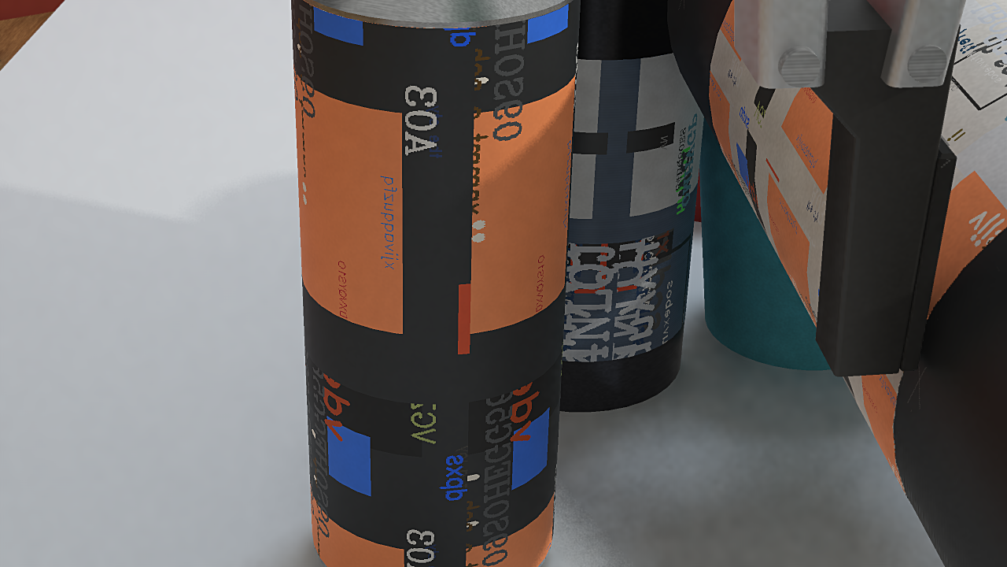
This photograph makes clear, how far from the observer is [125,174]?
51.7 centimetres

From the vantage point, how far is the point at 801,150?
25.8 centimetres

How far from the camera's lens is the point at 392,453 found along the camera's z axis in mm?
306

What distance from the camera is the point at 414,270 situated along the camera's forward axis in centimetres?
28.6

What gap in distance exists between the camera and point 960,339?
0.660 ft

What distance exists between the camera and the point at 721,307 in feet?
1.390

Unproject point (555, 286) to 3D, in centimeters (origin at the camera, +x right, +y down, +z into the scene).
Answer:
(1.0, 0.1, 30.5)

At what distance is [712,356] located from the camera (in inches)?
16.68

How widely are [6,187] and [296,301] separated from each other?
12.4cm

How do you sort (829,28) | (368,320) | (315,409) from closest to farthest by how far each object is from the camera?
1. (829,28)
2. (368,320)
3. (315,409)

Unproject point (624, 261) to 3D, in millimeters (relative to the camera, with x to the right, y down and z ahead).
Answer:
(29, -5, 379)

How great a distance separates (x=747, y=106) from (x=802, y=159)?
0.101 ft

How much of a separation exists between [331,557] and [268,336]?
11.0 cm

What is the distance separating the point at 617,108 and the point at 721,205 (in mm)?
60

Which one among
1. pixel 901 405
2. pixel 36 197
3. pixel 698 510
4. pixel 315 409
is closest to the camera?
pixel 901 405

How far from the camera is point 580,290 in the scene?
381 mm

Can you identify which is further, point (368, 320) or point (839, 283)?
point (368, 320)

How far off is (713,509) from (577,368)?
2.05 inches

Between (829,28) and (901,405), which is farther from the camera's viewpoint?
(901,405)

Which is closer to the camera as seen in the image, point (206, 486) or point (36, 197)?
point (206, 486)

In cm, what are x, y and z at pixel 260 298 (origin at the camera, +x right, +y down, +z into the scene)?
(-6.9, 0.4, 44.5)

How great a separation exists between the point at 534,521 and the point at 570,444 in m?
0.060

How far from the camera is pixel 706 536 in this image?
35.4 cm
